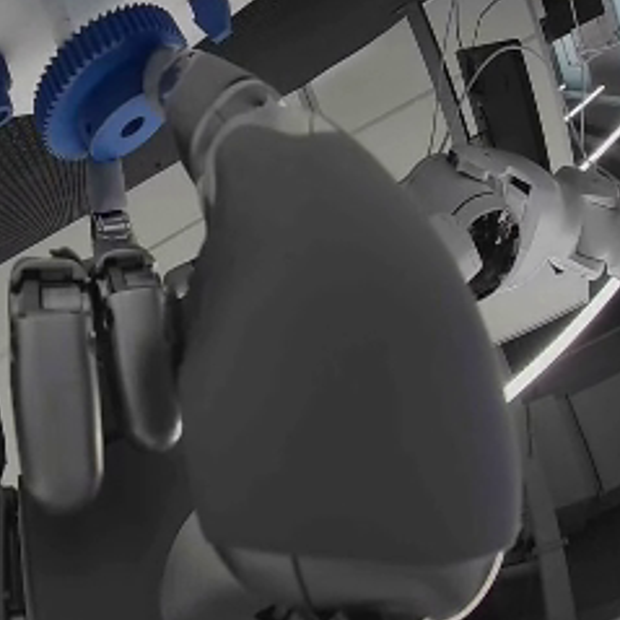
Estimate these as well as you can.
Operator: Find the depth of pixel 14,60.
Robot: 0.100 m.
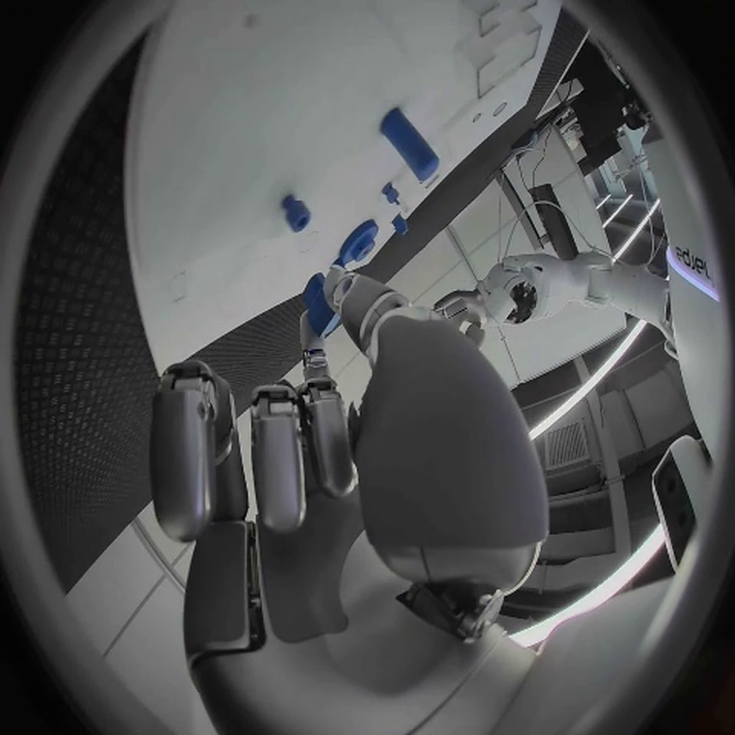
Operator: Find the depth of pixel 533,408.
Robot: 2.775 m.
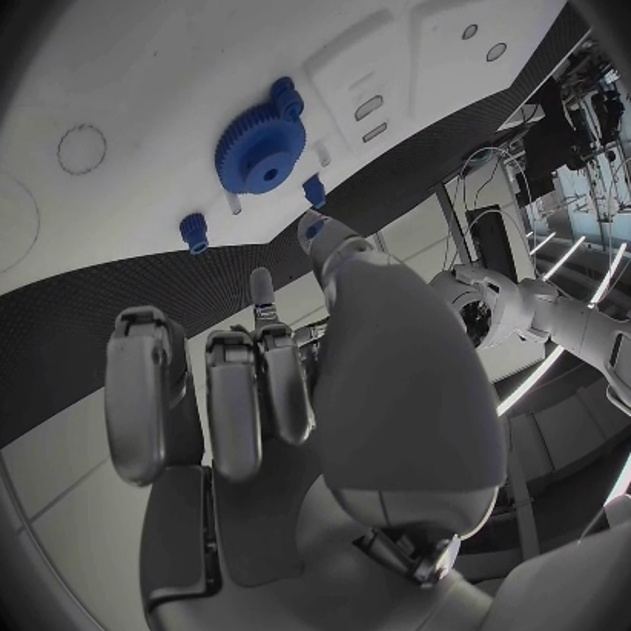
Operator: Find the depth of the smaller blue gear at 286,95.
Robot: 0.086 m.
